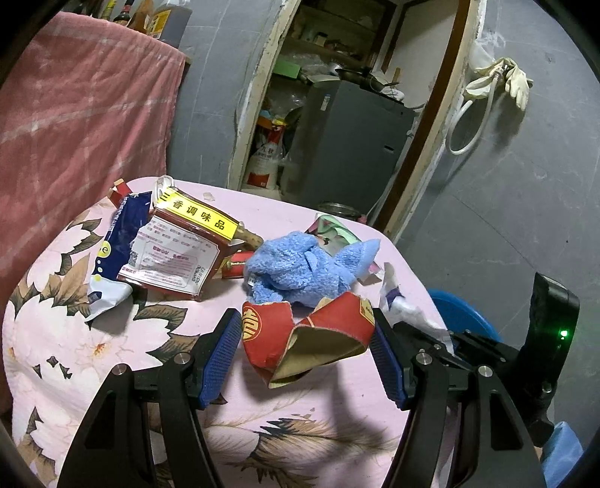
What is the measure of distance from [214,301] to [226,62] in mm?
685

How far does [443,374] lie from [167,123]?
2.244 feet

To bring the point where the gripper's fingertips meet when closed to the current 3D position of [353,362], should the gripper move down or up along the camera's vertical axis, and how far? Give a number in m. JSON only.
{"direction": "down", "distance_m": 0.047}

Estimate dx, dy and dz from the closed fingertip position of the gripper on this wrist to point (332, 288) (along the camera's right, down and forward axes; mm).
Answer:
(23, -9, 36)

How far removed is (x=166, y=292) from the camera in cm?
14.4

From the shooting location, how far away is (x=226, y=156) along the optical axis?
66.5 cm

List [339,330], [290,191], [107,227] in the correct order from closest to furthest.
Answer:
[339,330] < [107,227] < [290,191]

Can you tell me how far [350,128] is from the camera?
1004mm

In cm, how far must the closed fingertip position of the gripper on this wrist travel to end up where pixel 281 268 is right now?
3.8

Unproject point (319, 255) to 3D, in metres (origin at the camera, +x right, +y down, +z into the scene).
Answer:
(0.013, 0.001, 0.173)

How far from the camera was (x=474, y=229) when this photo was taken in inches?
26.67

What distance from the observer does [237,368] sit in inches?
4.99

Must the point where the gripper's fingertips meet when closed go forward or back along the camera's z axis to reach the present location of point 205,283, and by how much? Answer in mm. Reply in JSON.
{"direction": "forward", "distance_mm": 24}

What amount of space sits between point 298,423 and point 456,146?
3.398ft

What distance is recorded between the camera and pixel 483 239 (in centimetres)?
63.5

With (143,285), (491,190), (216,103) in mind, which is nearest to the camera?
(143,285)

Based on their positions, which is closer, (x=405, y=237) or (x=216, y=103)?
(x=216, y=103)

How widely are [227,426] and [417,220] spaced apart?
1.049 metres

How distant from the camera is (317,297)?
16.5 cm

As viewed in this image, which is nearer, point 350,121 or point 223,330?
point 223,330

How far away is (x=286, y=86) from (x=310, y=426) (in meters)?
1.950

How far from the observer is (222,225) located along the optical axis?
148 millimetres

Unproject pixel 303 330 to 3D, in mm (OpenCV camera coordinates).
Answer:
(1, 30, 85)

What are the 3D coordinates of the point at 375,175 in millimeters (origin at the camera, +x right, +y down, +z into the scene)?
(419, -438, 1197)

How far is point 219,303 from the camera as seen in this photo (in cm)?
16.6

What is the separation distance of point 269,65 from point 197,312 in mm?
705

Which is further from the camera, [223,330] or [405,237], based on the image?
[405,237]
